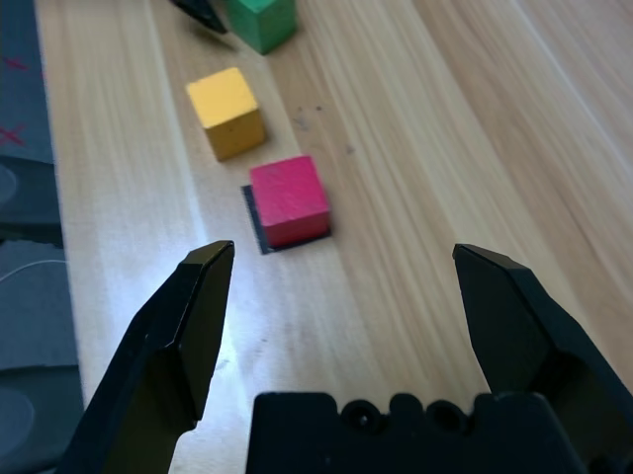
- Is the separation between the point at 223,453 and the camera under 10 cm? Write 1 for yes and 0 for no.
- 0
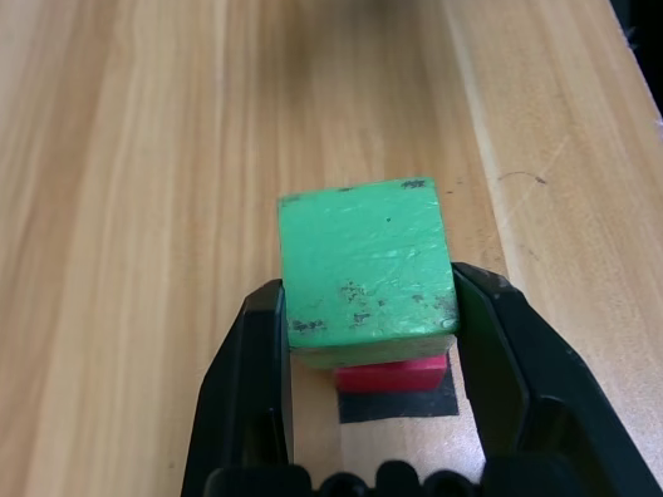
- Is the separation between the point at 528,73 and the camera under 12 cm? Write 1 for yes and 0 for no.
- 0
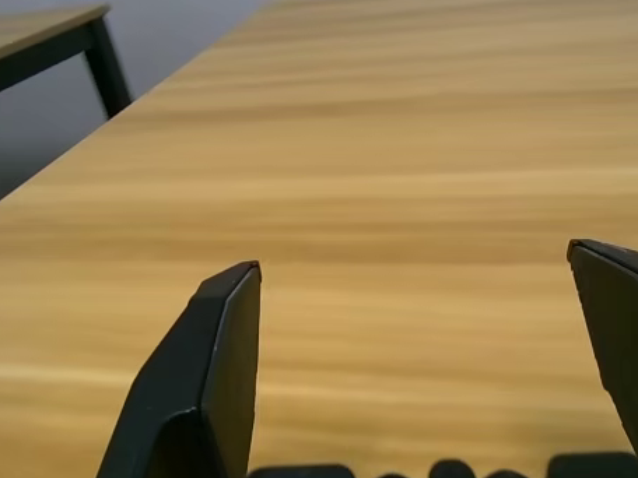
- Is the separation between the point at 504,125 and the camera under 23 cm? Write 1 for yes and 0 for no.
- 0
